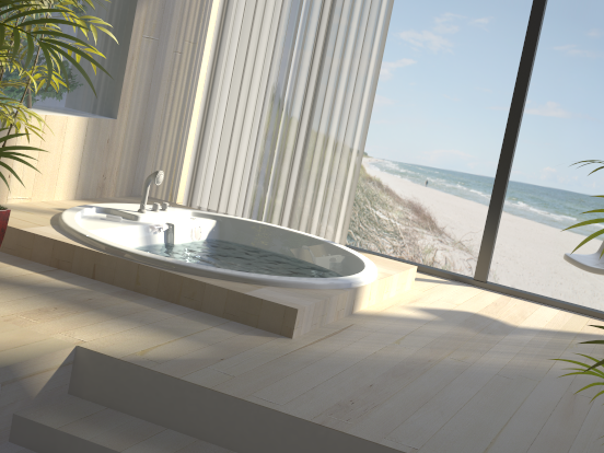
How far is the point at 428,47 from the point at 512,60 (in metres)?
1.39

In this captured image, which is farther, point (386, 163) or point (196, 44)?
point (386, 163)

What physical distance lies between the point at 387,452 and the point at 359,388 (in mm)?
527

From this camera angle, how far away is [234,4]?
6.31 m

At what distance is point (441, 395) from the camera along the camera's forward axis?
3564 millimetres

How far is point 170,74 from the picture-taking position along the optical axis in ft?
19.9

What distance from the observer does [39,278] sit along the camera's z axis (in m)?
4.18

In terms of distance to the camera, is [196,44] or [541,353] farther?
[196,44]

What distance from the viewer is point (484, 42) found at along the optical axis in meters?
15.5

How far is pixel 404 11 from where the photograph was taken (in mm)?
15442

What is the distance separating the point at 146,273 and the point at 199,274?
228 mm

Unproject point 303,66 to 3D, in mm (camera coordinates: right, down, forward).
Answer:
(11, -1014, 6104)

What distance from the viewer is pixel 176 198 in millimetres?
6500

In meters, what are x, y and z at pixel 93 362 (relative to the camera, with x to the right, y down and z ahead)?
(-0.70, 0.46, 3.36)

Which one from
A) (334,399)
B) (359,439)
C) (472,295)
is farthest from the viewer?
(472,295)

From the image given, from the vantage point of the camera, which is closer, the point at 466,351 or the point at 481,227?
the point at 466,351

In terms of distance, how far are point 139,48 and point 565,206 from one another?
440 inches

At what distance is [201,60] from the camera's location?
6360mm

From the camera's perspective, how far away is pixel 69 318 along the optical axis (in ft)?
12.1

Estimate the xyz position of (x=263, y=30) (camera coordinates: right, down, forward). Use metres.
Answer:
(-0.25, -1.26, 6.18)

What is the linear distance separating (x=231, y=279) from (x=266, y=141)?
215cm

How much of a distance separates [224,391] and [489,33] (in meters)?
13.2

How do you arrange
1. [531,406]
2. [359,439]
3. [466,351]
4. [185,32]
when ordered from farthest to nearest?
1. [185,32]
2. [466,351]
3. [531,406]
4. [359,439]
